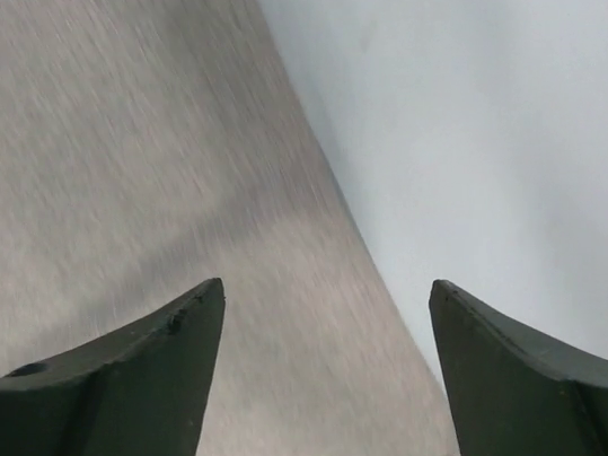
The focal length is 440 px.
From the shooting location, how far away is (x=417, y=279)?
0.261 meters

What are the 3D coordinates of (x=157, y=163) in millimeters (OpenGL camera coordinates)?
(-80, 35, -245)

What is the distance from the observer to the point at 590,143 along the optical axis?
0.229 meters

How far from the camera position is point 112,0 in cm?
21.9

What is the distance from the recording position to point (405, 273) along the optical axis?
26.0cm

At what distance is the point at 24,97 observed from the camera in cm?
23.6

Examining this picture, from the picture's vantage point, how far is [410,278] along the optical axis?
26.1cm

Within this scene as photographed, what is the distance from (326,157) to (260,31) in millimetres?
70

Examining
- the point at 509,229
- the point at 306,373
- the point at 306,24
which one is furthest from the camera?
the point at 306,373

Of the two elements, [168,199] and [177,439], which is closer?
[177,439]

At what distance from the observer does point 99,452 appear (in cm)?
7.2

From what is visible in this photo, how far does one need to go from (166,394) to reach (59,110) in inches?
7.71

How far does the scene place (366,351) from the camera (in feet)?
0.921

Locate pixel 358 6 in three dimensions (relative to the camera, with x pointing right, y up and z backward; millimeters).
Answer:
(26, 107, -213)

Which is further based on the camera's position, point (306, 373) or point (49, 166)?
point (306, 373)

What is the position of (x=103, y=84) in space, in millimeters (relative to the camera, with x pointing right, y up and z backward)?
(-103, 74, -232)

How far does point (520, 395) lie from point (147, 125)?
0.719 feet

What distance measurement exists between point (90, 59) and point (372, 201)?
0.162m

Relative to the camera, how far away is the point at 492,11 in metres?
0.209

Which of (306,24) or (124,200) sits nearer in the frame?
(306,24)

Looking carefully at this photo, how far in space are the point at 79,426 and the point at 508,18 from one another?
236mm

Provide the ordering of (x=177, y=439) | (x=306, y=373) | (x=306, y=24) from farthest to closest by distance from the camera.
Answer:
(x=306, y=373), (x=306, y=24), (x=177, y=439)

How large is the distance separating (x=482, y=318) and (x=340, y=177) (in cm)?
14.9
